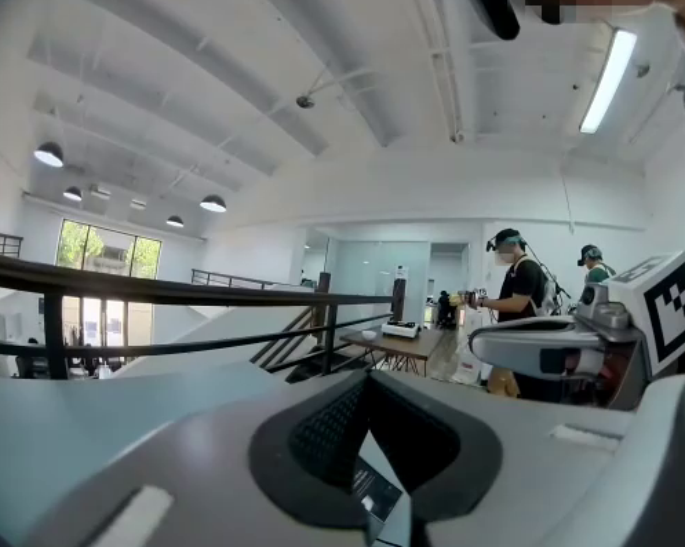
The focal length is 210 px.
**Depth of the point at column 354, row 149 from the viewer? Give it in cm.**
around 342.1cm

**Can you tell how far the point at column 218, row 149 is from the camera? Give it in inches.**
around 137.7in

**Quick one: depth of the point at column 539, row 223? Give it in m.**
around 1.884m

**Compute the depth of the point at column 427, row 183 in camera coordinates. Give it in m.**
around 2.690m

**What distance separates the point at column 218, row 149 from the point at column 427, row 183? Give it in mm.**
around 4001mm

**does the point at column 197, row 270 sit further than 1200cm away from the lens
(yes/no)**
no

